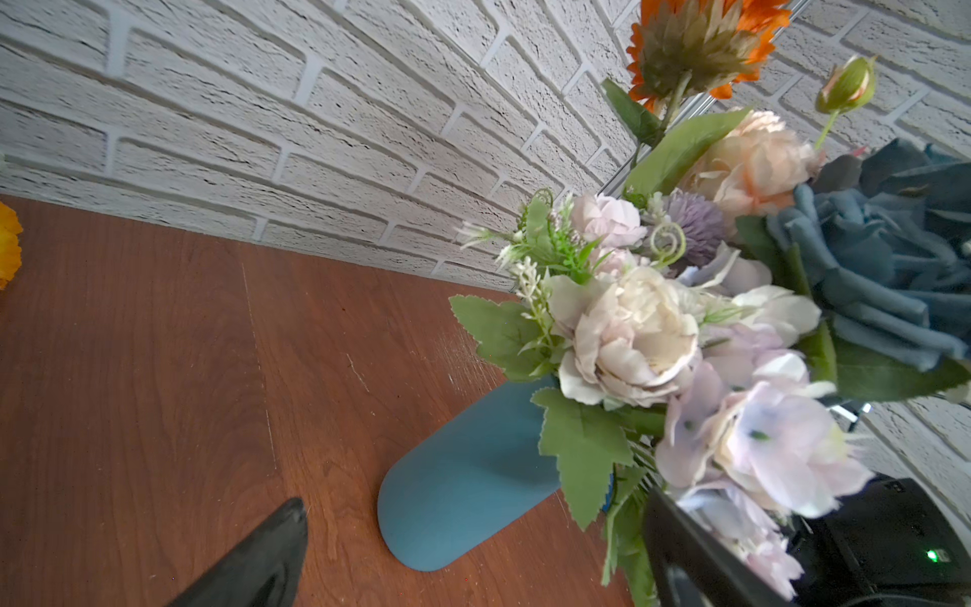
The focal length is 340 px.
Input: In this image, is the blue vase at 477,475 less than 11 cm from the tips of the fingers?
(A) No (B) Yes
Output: A
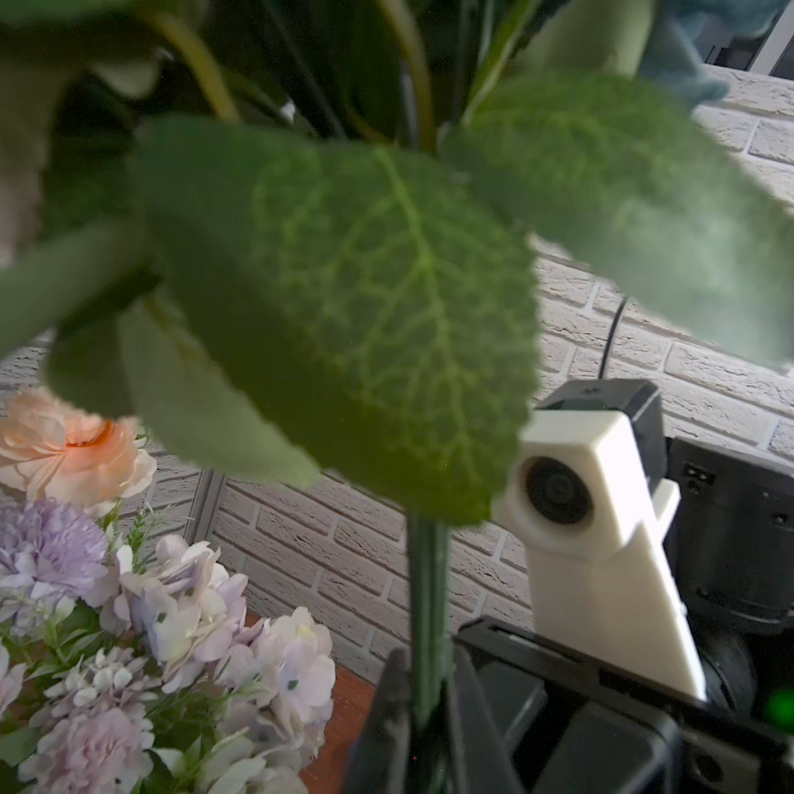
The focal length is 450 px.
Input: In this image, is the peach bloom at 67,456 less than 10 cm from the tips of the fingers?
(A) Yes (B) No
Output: B
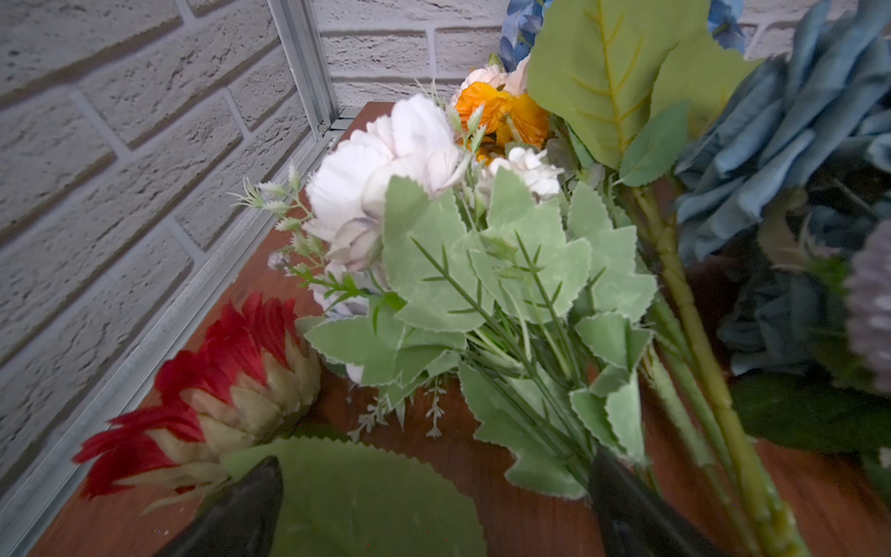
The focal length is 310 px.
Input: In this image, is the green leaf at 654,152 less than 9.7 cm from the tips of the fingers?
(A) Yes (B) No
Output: B
